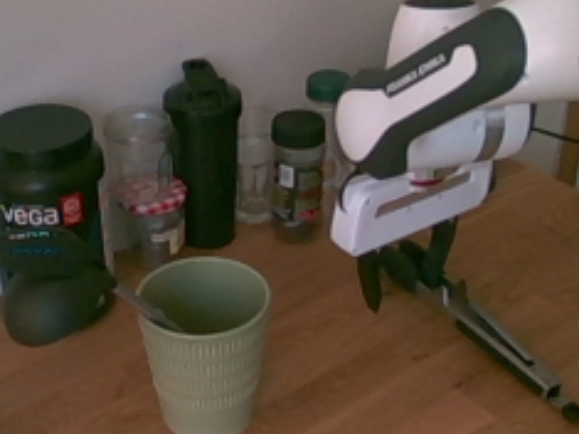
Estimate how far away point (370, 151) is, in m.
0.833
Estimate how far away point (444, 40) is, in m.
0.730
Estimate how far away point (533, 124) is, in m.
0.856
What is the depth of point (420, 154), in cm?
83.4
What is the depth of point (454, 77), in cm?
72.2
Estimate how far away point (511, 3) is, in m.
0.685
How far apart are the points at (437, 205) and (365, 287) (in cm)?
11.8
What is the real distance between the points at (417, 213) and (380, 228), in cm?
5.0
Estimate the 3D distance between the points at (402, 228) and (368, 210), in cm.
6.3
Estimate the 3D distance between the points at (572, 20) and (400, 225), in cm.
40.0
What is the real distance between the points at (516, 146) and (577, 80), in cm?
20.7
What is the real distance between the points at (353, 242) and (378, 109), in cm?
20.8
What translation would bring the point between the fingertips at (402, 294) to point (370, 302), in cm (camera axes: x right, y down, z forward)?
-4.1, 0.5, -3.0
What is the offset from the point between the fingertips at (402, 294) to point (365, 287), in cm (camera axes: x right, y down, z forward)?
-4.7, -1.1, -3.5
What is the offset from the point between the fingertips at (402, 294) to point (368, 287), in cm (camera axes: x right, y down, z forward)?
-4.5, -1.2, -4.0
